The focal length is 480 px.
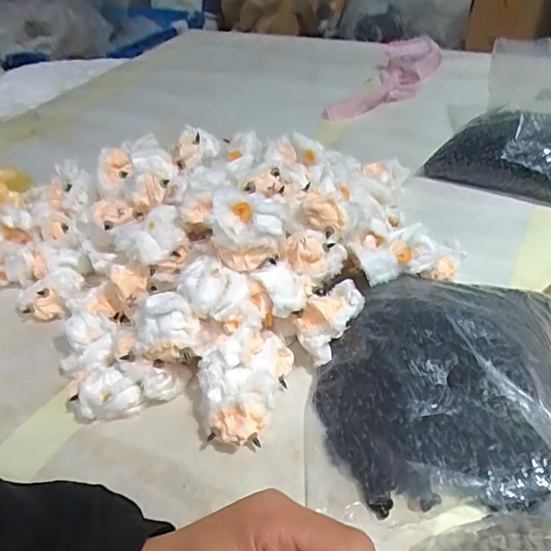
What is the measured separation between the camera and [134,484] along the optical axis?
339mm

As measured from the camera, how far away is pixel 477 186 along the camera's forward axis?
597 mm

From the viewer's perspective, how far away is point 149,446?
1.193 ft

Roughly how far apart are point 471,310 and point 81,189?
443 millimetres

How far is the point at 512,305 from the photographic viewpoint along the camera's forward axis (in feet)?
1.33

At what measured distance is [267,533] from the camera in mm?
216

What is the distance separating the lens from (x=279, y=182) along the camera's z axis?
1.498 ft

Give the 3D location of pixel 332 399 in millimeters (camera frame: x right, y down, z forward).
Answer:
(45, 97, 371)

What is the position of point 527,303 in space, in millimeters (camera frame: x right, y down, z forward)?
(218, 24, 411)

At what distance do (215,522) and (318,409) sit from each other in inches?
6.10

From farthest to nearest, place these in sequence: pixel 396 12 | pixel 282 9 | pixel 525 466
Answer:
1. pixel 282 9
2. pixel 396 12
3. pixel 525 466

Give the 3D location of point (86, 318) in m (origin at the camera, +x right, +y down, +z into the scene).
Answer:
(-0.166, 0.038, 0.428)

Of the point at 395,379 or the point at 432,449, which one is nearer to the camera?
the point at 432,449

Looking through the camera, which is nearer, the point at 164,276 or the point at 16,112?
the point at 164,276

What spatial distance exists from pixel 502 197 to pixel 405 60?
432mm

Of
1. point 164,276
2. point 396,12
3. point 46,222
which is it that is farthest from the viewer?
point 396,12

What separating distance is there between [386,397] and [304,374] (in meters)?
0.08

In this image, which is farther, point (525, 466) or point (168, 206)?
point (168, 206)

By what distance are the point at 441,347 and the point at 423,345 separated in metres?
0.01

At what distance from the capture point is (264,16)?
2347 mm

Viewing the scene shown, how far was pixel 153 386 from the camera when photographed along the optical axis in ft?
1.23

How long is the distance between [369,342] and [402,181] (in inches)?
11.30

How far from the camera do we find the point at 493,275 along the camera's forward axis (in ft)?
1.64
